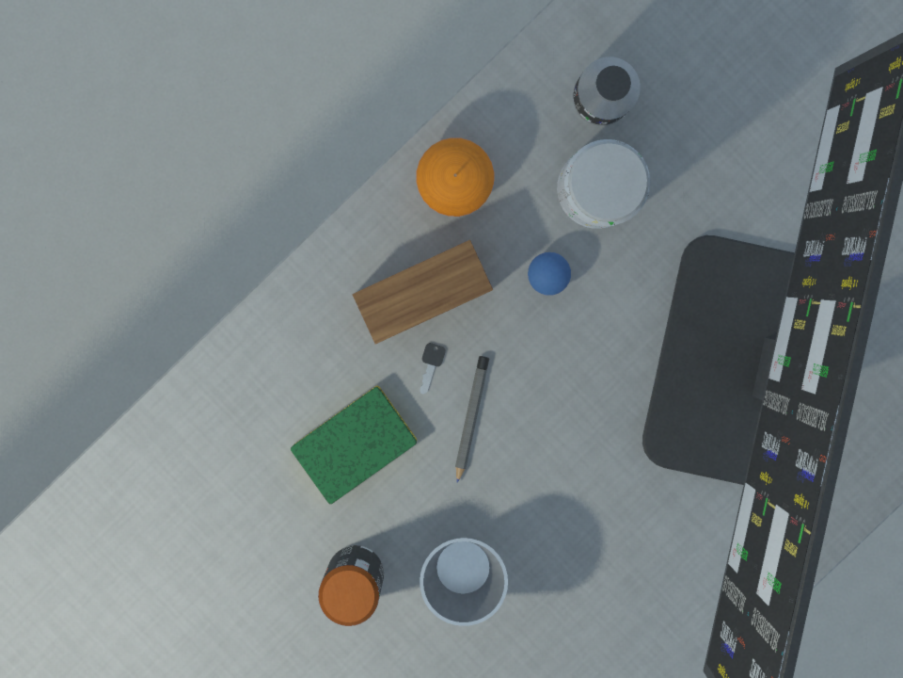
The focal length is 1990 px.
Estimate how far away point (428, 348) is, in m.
1.847
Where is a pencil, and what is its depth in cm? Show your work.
Position in the image: (471, 415)
Opposite edges: (457, 482), (484, 357)
Size in the image = sqrt((484 - 457)**2 + (482 - 357)**2) = 128 px
Actual size ~ 11.9 cm
Depth = focal length * actual size / size in the image = 1990 * 11.9 / 128 = 185.0 cm
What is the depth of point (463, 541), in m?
1.852
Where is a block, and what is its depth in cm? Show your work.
Position in the image: (422, 292)
Opposite edges: (364, 318), (481, 264)
Size in the image = sqrt((481 - 364)**2 + (318 - 264)**2) = 129 px
Actual size ~ 11.6 cm
Depth = focal length * actual size / size in the image = 1990 * 11.6 / 129 = 178.9 cm
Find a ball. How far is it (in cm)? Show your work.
Position in the image: (549, 273)
Opposite edges: (549, 252), (549, 295)
Size in the image = 295 - 252 = 43 px
Actual size ~ 3.9 cm
Depth = focal length * actual size / size in the image = 1990 * 3.9 / 43 = 180.5 cm
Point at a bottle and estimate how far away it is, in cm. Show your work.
Position in the image: (606, 91)
Opposite edges: (584, 70), (627, 112)
Size in the image = sqrt((627 - 584)**2 + (112 - 70)**2) = 60 px
Actual size ~ 5.3 cm
Depth = focal length * actual size / size in the image = 1990 * 5.3 / 60 = 175.8 cm
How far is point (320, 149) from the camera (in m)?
2.603
